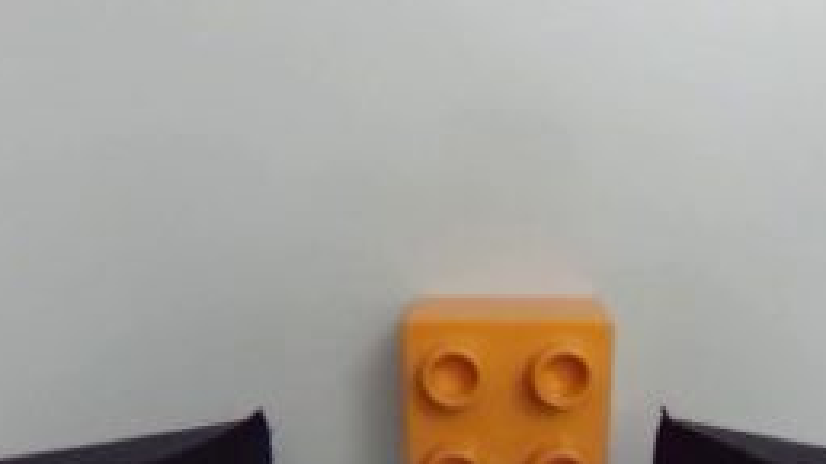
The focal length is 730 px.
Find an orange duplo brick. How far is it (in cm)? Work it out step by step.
Pixel: (510, 404)
Opposite edges: (404, 403), (609, 403)
Span in pixels = 609 - 404 = 205 px
True span ≈ 3.1 cm
Depth = focal length · true span / span in pixels = 730 · 3.1 / 205 = 11.0 cm
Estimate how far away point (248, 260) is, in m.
0.13
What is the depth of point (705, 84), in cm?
11.9
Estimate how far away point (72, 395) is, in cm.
13.3
